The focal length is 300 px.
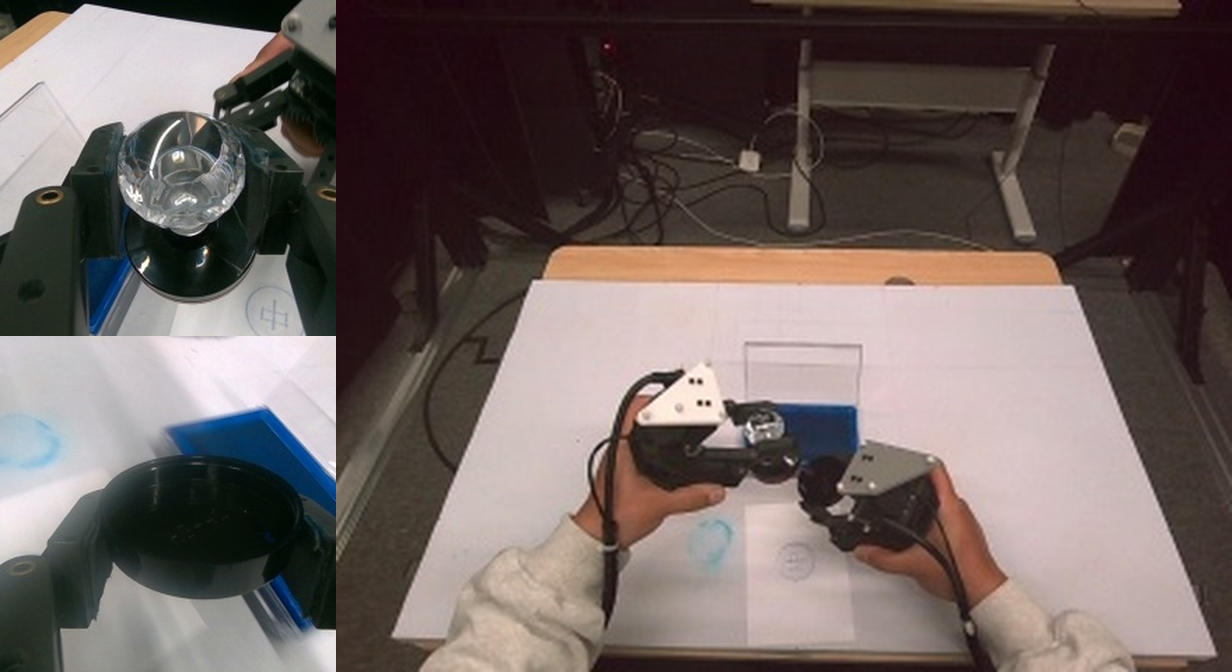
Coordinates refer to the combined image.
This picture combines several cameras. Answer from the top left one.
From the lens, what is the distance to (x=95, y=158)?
3.44 inches

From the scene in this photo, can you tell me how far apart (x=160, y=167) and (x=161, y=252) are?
3.1 cm

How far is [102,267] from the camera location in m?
0.220

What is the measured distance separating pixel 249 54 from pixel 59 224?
0.430 meters

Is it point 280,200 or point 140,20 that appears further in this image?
point 140,20

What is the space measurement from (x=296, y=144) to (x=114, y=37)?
365 millimetres

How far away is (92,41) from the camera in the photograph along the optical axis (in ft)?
1.524

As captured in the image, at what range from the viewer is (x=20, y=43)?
1.622 ft

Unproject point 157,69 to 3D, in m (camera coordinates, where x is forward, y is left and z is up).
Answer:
(0.414, 0.015, 0.135)

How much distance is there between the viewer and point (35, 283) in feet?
0.172

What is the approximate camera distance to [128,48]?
449mm

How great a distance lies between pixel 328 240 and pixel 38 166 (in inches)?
11.50

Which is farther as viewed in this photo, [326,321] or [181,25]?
[181,25]

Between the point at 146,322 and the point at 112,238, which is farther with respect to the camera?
the point at 146,322

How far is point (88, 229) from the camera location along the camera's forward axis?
3.25 inches

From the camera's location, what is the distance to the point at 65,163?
0.306 metres

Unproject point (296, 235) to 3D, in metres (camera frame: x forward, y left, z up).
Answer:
(0.081, -0.034, -0.018)
